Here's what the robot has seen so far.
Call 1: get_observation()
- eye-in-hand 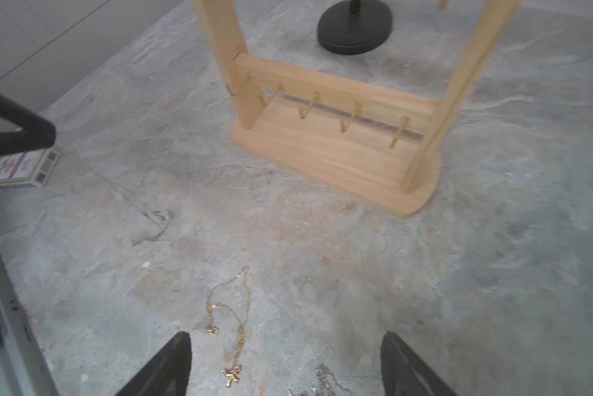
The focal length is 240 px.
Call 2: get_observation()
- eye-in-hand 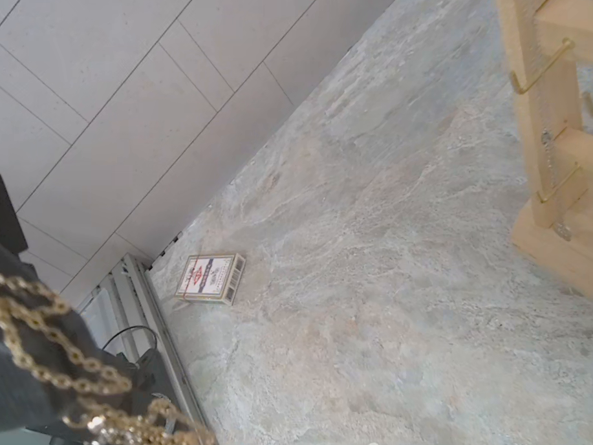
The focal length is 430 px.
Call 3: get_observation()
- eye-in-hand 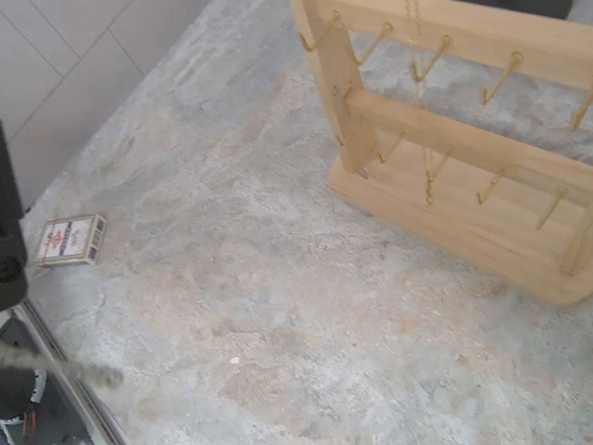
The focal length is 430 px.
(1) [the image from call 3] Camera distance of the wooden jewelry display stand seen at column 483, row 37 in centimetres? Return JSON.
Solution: {"result_cm": 23.4}
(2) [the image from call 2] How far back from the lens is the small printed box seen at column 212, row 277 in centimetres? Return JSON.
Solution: {"result_cm": 55.9}
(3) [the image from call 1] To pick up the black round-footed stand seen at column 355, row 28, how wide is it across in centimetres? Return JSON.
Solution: {"result_cm": 12.3}
